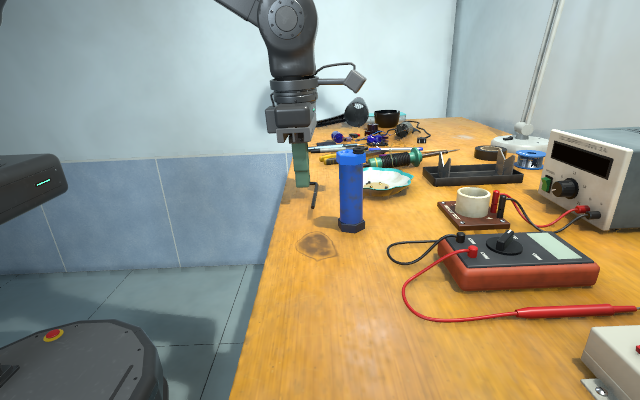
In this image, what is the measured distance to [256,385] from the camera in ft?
0.737

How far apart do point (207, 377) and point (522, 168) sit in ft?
3.649

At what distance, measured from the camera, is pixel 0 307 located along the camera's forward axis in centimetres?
150.9

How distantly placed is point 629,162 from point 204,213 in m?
1.567

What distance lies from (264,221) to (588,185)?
1.394 m

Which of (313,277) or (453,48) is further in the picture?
(453,48)

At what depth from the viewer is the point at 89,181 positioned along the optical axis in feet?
5.162

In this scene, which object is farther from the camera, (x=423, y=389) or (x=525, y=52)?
(x=525, y=52)

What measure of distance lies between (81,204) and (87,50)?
2.322ft

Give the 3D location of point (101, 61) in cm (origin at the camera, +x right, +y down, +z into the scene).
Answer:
(-90.5, -57.4, 138.8)

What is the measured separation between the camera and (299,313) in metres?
0.289

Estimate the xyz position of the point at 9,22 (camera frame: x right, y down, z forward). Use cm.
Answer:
(-123.5, -70.6, 133.1)

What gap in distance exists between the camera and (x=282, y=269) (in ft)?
1.158

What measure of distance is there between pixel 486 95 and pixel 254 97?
2.975 feet

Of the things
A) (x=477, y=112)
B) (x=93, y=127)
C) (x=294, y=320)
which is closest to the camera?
(x=294, y=320)

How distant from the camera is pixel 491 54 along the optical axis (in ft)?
3.565

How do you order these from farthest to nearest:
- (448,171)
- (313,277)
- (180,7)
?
(180,7) > (448,171) > (313,277)

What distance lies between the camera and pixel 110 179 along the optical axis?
5.153ft

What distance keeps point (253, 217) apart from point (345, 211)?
1289mm

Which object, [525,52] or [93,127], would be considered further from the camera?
[93,127]

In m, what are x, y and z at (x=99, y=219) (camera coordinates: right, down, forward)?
(-1.084, 0.096, 1.646)

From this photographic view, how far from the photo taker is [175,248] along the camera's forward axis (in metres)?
1.711

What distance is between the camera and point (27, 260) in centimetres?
172.8
